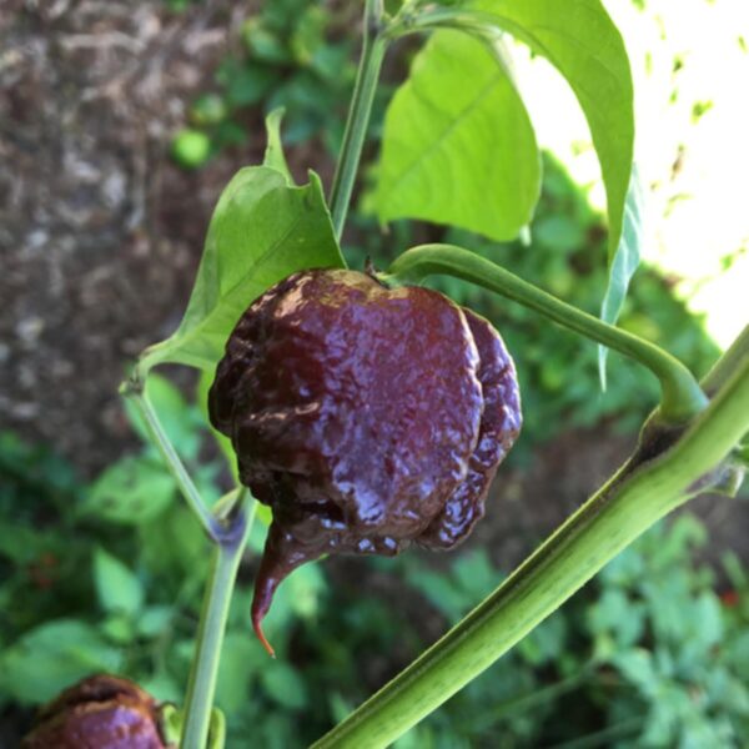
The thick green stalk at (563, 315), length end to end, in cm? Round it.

4 cm

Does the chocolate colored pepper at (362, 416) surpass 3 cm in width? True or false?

True

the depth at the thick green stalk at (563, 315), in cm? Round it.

20 cm

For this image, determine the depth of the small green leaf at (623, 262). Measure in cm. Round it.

22 cm

